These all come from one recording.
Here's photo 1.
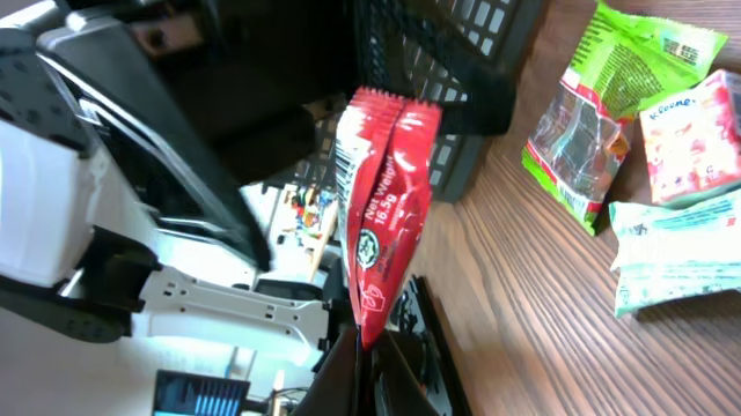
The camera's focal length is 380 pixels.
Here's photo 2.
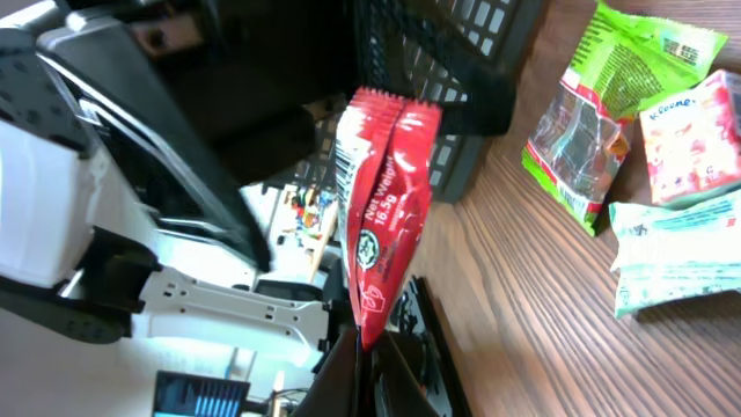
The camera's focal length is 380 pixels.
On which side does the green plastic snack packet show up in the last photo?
right
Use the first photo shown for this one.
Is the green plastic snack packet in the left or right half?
right
